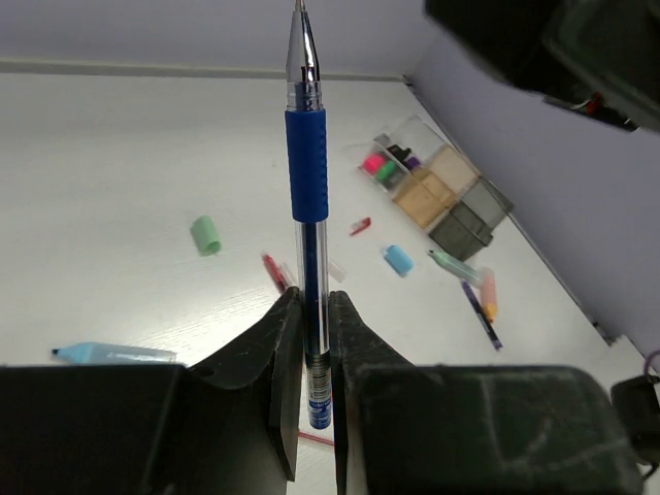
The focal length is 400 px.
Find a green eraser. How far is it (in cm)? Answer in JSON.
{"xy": [204, 234], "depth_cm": 46.3}
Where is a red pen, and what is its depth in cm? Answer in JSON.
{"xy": [269, 262], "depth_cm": 49.8}
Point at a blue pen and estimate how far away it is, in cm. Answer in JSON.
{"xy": [305, 113], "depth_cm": 9.2}
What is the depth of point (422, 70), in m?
0.95
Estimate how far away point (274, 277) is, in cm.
49.1
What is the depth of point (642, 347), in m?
0.74
